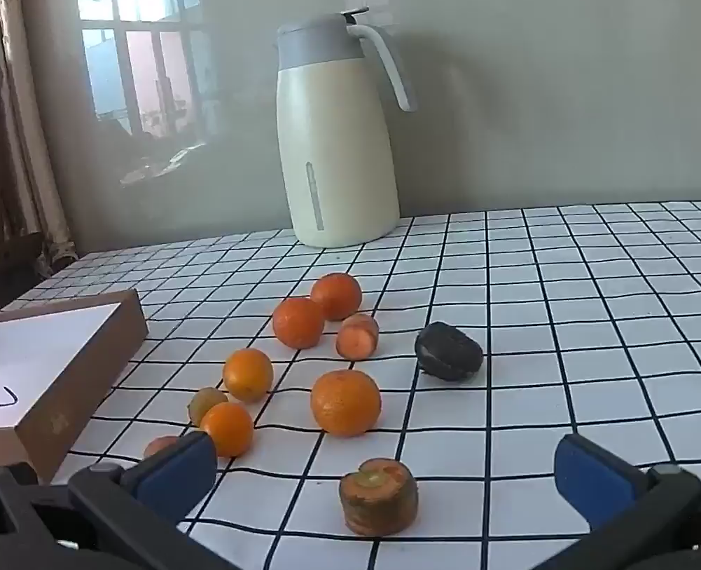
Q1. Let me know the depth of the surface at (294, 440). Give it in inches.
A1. 12 inches

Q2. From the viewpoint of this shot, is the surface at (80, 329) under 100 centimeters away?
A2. Yes

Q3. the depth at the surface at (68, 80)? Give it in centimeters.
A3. 77 centimeters

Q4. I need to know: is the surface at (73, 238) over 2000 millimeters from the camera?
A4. No

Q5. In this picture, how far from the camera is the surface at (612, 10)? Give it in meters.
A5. 0.55 meters

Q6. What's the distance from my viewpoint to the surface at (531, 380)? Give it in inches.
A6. 12 inches

